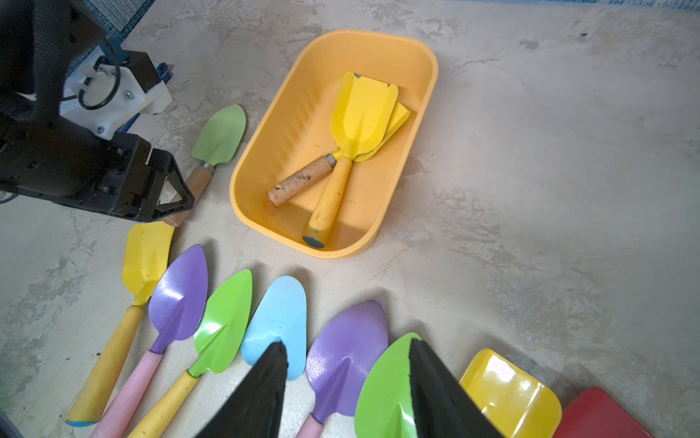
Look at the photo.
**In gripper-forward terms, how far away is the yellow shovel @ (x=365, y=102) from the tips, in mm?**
269 millimeters.

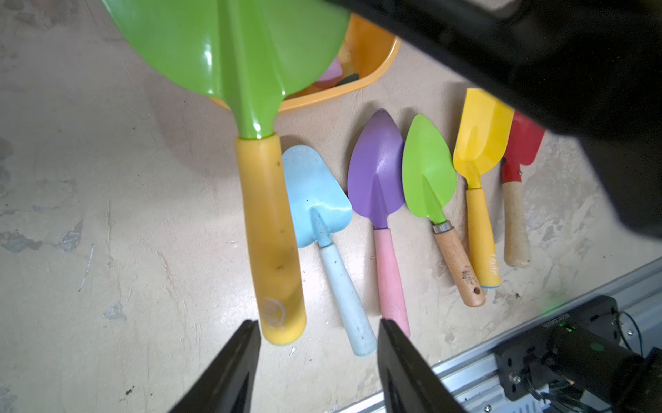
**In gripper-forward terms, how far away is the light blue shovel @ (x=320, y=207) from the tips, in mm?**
135 millimeters.

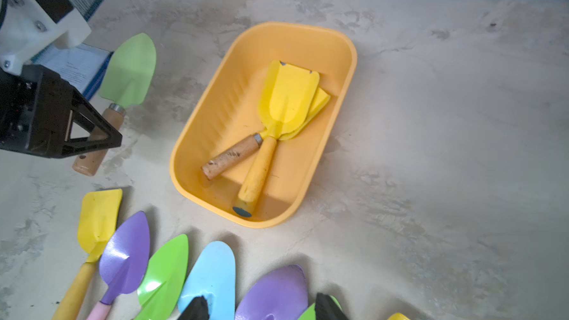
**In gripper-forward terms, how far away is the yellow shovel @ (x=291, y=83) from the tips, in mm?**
264 millimeters.

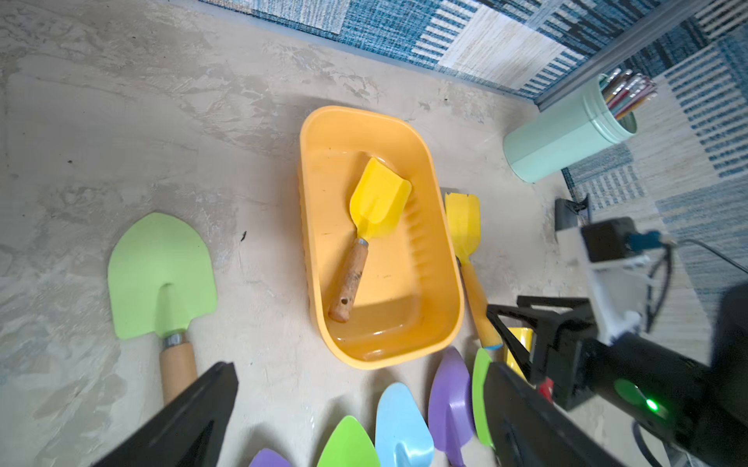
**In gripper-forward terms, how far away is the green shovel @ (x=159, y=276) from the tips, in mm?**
119 millimeters.

